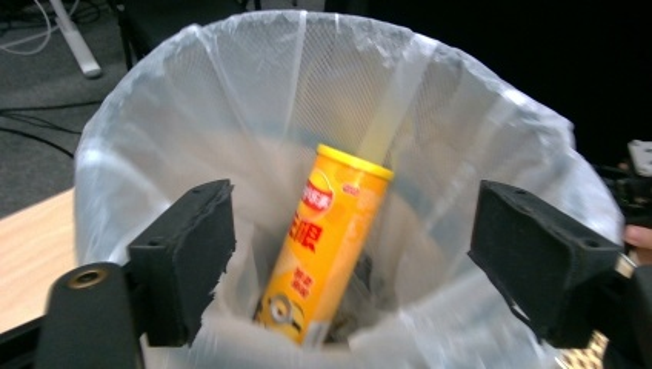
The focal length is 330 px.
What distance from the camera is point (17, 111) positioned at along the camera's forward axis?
1372 millimetres

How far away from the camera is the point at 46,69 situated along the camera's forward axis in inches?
60.73

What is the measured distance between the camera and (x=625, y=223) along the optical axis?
1.262 ft

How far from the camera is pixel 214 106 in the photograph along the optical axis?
0.225 metres

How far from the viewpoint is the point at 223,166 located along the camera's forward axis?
249 mm

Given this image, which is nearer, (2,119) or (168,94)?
(168,94)

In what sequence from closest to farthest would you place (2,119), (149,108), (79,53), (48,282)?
(149,108) < (48,282) < (2,119) < (79,53)

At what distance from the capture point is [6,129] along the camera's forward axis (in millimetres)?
1309

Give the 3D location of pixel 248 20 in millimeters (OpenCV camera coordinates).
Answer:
(-48, -102, 206)

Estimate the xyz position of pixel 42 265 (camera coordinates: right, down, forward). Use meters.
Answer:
(-0.317, 0.090, 0.370)

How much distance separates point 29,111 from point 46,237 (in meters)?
1.391

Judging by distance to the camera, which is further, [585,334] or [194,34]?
[194,34]

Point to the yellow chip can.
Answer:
[326,246]

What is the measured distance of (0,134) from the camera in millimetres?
1294

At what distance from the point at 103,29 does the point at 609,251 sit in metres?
2.282

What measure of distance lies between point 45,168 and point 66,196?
106.9 cm

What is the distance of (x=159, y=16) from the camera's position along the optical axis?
3.590ft

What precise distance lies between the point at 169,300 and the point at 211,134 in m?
0.181
